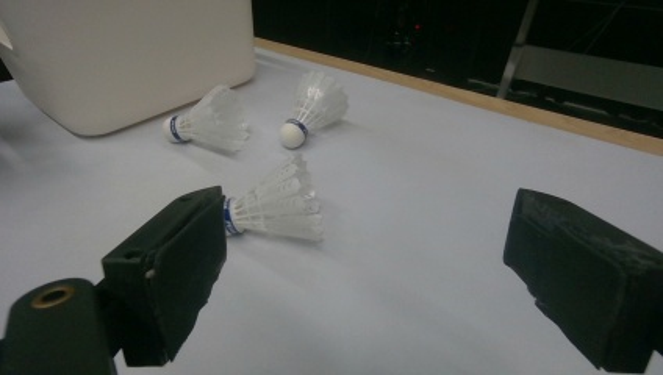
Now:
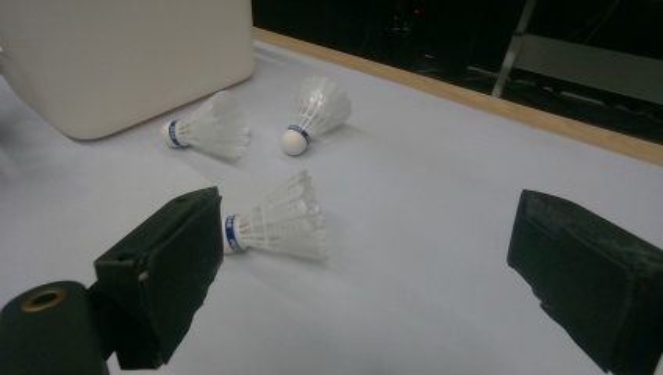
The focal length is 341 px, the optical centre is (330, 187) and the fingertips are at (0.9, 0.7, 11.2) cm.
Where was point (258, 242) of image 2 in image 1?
[254, 224]
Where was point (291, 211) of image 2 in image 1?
[285, 190]
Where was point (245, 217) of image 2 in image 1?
[241, 200]
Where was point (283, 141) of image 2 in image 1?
[281, 134]
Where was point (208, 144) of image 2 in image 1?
[208, 138]
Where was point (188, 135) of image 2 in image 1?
[188, 128]
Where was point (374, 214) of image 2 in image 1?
[370, 202]
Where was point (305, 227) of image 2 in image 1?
[299, 204]
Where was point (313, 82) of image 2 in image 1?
[310, 77]
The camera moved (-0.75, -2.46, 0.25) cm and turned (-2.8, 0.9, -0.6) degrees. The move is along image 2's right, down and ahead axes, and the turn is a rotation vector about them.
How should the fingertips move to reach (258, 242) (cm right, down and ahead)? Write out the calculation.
Same point in image 1: (254, 224)
Lens distortion: small
Without the rotation = (254, 224) rotated by (2.8, -0.9, 0.6) degrees = (248, 206)
Parallax in y = 206 - 242 = -36 px
Pixels from centre = 206 - 187 = 19 px
Depth = (focal length · move down - pixels from centre · move ahead) / parallax = (341 · (-2.46) - 19 · 0.25) / (-36) = (-838.86 - 4.75) / (-36) = -843.61 / (-36) = 23.4 cm
Right of the camera = (x - centre x) · depth / focal length = (258 - 330) · 23.4 / 341 = -4.9 cm
Down from the camera = (y - centre y) · depth / focal length = (242 - 187) · 23.4 / 341 = 3.8 cm
Offset = (right, down, depth) - fingertips = (-4.9, 3.8, 23.4) - (0.9, 0.7, 11.2) = (-5.8, 3.1, 12.2) cm
Between the fingers? no
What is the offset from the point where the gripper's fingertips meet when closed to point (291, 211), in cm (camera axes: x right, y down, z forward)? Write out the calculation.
Same point in image 1: (285, 190)
Lens distortion: small
Without the rotation = (285, 190) rotated by (2.8, -0.9, 0.6) degrees = (280, 173)
Parallax in y = 173 - 211 = -38 px
Pixels from centre = 173 - 187 = -14 px
Depth = (focal length · move down - pixels from centre · move ahead) / parallax = (341 · (-2.46) - (-14) · 0.25) / (-38) = (-838.86 - (-3.5)) / (-38) = -835.36 / (-38) = 22.0 cm
Right of the camera = (x - centre x) · depth / focal length = (291 - 330) · 22.0 / 341 = -2.5 cm
Down from the camera = (y - centre y) · depth / focal length = (211 - 187) · 22.0 / 341 = 1.5 cm
Offset = (right, down, depth) - fingertips = (-2.5, 1.5, 22.0) - (0.9, 0.7, 11.2) = (-3.4, 0.8, 10.8) cm
Between the fingers? no
